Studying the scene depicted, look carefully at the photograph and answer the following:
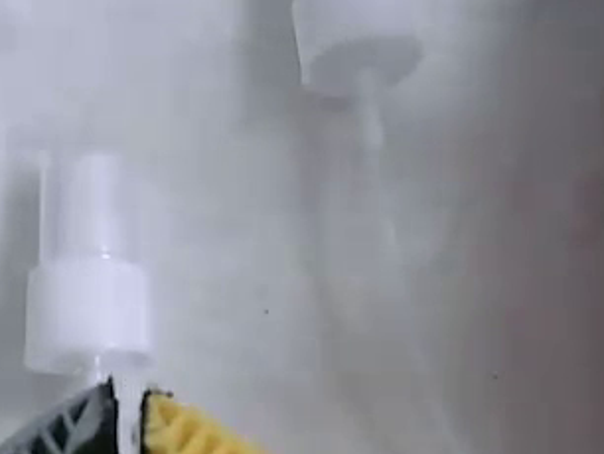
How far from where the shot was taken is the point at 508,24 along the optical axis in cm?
20.3

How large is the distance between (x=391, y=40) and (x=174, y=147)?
47 millimetres

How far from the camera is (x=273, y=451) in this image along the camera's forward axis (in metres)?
0.164

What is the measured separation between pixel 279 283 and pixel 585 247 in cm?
6.3

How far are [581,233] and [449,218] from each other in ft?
0.090

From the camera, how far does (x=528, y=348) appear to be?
0.180m

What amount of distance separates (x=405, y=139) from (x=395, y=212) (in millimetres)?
16

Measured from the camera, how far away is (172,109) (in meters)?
0.182

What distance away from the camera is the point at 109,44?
0.184 metres

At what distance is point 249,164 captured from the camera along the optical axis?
0.594ft

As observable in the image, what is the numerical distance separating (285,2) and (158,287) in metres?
0.069

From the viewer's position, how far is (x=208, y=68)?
0.610ft

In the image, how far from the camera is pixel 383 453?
167 mm

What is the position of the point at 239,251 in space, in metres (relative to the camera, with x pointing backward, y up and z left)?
(-0.175, -0.005, 0.012)

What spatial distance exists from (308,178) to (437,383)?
4.8cm

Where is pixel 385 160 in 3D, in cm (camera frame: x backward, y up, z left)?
(-18.7, 1.3, -1.7)

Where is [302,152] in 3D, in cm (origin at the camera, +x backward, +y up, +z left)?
(-18.4, 1.5, 0.0)

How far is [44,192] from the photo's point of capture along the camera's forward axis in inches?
6.46
